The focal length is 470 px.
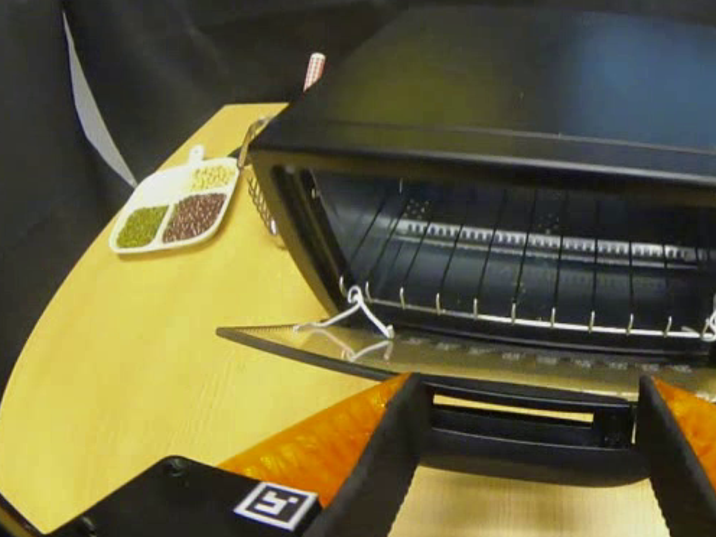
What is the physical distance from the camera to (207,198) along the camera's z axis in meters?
0.517

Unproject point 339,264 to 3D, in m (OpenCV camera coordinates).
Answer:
(-0.011, -0.002, 0.287)

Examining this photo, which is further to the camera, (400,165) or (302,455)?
(400,165)

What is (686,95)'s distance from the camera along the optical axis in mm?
168

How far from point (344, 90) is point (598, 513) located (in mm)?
299

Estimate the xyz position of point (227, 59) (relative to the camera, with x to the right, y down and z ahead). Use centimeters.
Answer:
(-25.6, -37.3, 69.9)

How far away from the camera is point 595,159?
15.0 centimetres

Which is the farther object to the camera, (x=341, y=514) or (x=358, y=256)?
(x=358, y=256)

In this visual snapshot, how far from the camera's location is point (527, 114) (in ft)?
0.591

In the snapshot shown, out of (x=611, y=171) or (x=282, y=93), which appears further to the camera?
(x=282, y=93)

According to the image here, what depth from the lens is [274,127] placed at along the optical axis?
21.9 cm

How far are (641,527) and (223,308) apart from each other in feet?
1.188

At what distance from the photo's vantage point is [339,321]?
1.038ft

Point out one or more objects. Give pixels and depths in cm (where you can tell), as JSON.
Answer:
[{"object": "oven", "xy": [594, 168], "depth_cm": 14.8}, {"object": "wooden counter", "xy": [104, 376]}]

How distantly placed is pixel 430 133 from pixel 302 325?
0.212m

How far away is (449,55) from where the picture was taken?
0.791 ft

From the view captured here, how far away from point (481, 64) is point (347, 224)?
134mm

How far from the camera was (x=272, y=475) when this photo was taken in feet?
0.323
